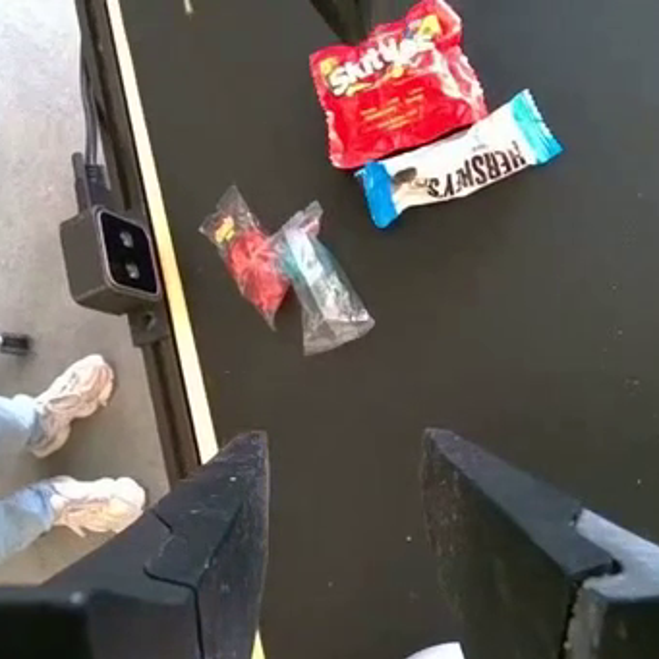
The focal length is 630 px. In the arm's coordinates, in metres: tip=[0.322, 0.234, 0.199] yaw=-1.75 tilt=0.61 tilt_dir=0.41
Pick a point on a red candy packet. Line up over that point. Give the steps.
Red candy packet: pixel (401, 93)
Going straight down, the gripper lands at: (472, 443)
Error right in the image ≈ -0.026 m
Error up in the image ≈ 0.173 m
Image right, in the arm's axes = (cos(yaw), sin(yaw)) = (cos(-1.75), sin(-1.75)) = (-0.178, -0.984)
Image up, in the arm's axes = (-sin(yaw), cos(yaw)) = (0.984, -0.178)
Move = error right · image right + error up · image up = -0.026 · (-0.178, -0.984) + 0.173 · (0.984, -0.178) = (0.175, -0.005) m
Goal = tip + move = (0.322, 0.234) + (0.175, -0.005) = (0.497, 0.229) m
Distance to move = √(0.175² + (-0.005)²) = 0.175 m
Lined up already (within 0.02 m)? 0.175 ≥ 0.02, so no
